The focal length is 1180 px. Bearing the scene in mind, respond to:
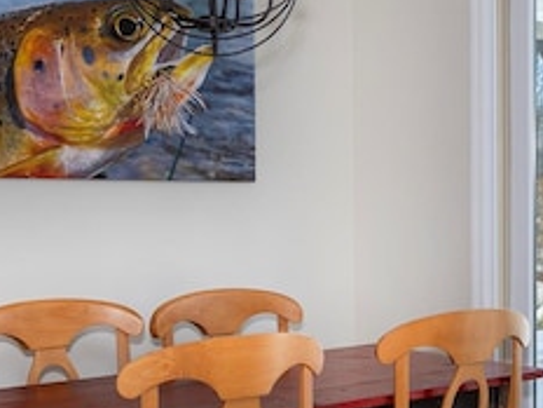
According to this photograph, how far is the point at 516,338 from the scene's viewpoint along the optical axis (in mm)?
3100

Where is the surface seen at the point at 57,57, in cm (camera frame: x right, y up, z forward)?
(-62, 42, 366)

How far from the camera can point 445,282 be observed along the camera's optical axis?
4058 millimetres

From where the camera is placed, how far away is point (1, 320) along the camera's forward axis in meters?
3.27

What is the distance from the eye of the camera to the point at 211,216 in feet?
13.3

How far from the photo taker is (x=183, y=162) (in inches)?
155

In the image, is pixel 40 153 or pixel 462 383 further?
pixel 40 153

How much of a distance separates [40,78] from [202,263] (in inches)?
31.8

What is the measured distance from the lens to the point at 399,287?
4.25 meters

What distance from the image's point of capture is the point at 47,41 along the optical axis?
365cm

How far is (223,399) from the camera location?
8.41ft

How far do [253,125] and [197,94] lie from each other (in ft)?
0.81

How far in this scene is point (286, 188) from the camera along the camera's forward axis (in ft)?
13.9

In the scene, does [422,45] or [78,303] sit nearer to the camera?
[78,303]

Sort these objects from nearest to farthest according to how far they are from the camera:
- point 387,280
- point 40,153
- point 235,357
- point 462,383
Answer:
point 235,357
point 462,383
point 40,153
point 387,280

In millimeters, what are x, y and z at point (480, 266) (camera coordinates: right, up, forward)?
(693, -203, 3892)

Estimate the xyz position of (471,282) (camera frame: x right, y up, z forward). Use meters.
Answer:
(0.67, -0.26, 3.94)

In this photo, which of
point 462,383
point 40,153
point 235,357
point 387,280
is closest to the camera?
point 235,357

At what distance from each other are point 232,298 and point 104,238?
0.44 metres

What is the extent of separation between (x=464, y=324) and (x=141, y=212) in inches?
51.1

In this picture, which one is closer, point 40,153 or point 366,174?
point 40,153

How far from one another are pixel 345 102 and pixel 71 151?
3.73ft

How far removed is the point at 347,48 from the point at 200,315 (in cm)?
127
